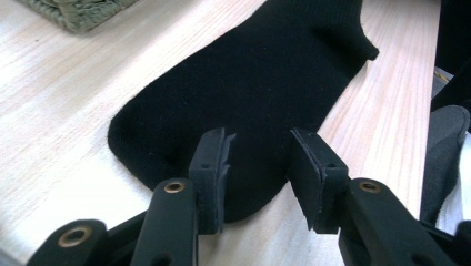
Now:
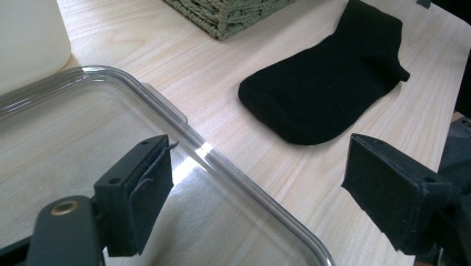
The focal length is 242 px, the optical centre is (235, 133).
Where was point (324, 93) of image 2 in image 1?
[258, 102]
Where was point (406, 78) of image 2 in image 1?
[373, 56]
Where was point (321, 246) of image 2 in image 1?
out of view
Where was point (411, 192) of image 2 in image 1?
on the gripper
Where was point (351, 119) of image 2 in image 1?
hidden
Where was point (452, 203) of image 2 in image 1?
on the gripper
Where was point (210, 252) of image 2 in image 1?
out of view
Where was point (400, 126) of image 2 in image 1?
[370, 131]
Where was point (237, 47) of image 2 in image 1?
[112, 41]
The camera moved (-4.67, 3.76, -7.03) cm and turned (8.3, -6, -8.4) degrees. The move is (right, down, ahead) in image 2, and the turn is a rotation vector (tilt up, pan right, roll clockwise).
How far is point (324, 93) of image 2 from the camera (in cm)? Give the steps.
In image 1: (258, 102)
Lens distortion: small
Without the rotation = (258, 102) rotated by (-8.3, 6, 8.4) degrees = (285, 143)
Shift in y = 143 − 93 = 50 px
Pixels from centre = 143 − 133 = 10 px
Depth = (focal length × move down − pixels from centre × move ahead) / shift = (242 × 3.76 − 10 × (-7.03)) / 50 = (909.92 − (-70.3)) / 50 = 980.22 / 50 = 19.6 cm
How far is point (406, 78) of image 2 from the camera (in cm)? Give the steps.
In image 1: (373, 56)
Lens distortion: small
Without the rotation = (373, 56) rotated by (-8.3, 6, 8.4) degrees = (412, 112)
Shift in y = 112 − 78 = 34 px
Pixels from centre = 112 − 133 = -21 px
Depth = (focal length × move down − pixels from centre × move ahead) / shift = (242 × 3.76 − (-21) × (-7.03)) / 34 = (909.92 − 147.63) / 34 = 762.29 / 34 = 22.4 cm
